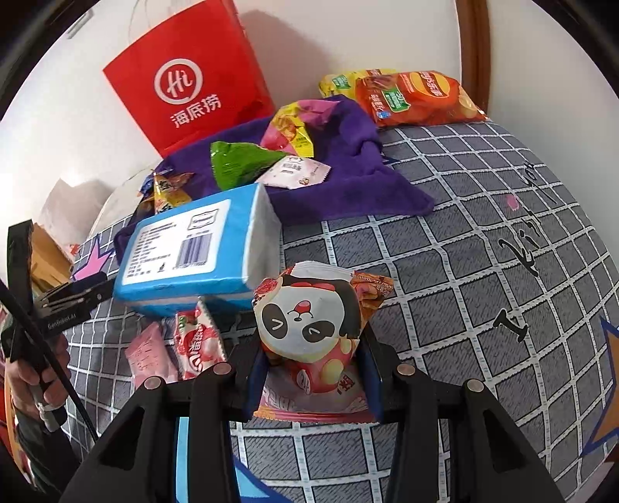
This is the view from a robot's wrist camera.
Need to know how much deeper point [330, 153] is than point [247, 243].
11.9 centimeters
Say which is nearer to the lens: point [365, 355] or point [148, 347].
point [365, 355]
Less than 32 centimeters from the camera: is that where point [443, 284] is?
yep
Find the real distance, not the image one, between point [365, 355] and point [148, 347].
19.0 centimeters
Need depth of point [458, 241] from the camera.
16.9 centimeters
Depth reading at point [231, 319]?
18.0 centimeters
